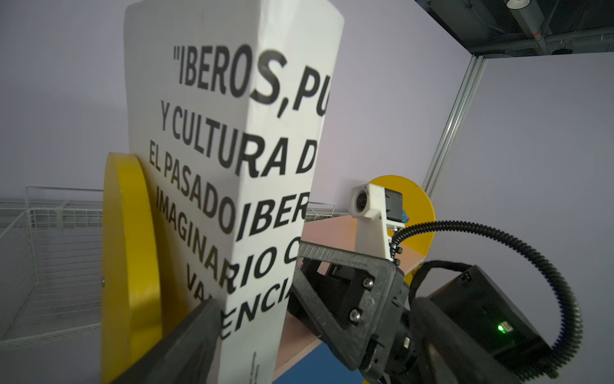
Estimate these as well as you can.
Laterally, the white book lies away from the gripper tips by 2.5 cm left.
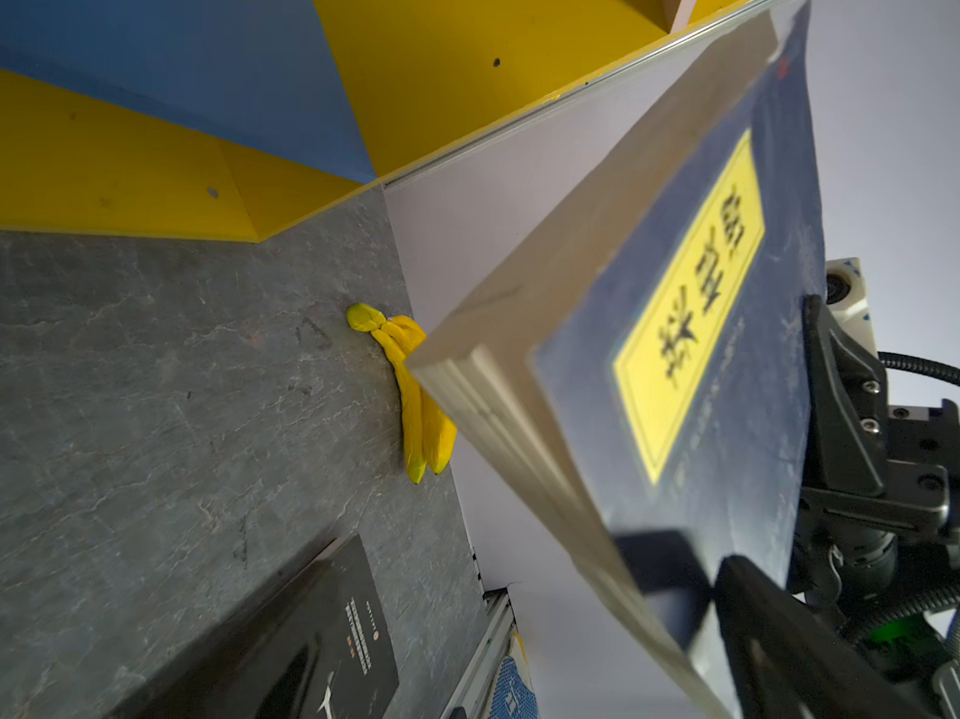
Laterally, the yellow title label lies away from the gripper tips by 2.6 cm right.
